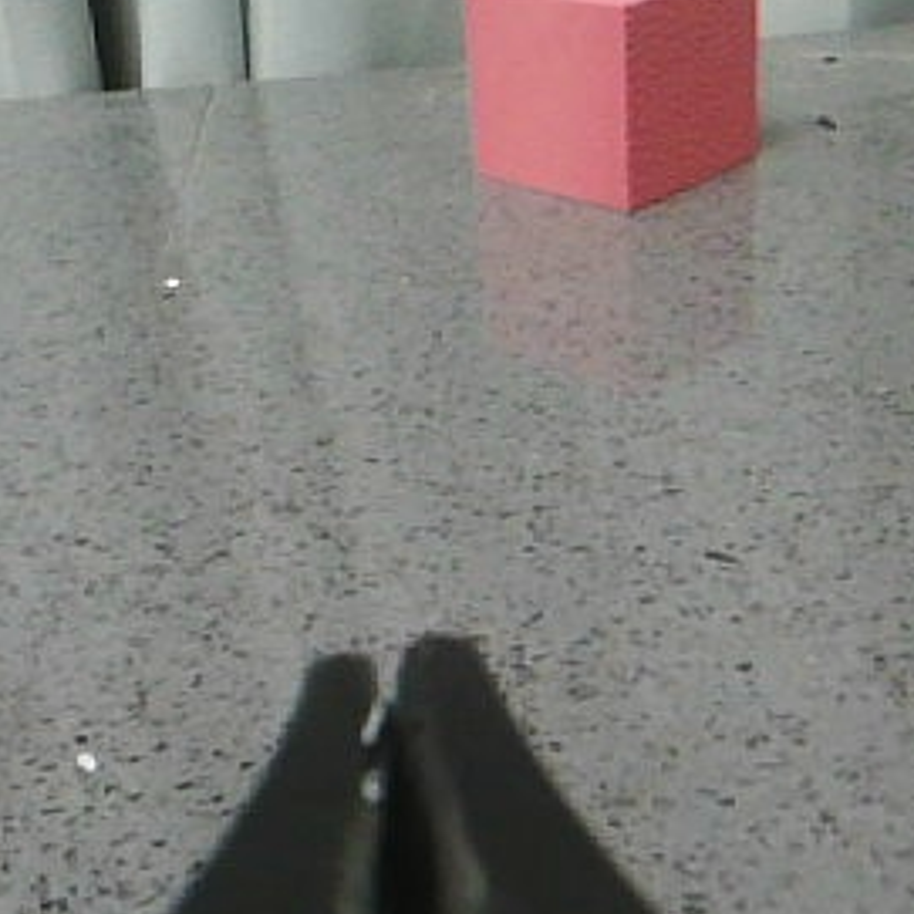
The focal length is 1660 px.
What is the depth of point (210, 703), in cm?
27.5
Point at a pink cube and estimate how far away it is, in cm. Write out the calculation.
Pixel: (612, 55)
Edge pixels: (473, 79), (757, 79)
Span in pixels = 757 − 473 = 284 px
Real span ≈ 8.3 cm
Distance = focal length × real span ÷ span in pixels = 1660 × 8.3 ÷ 284 = 48.5 cm
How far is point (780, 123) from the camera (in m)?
0.532
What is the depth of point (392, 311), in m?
0.418
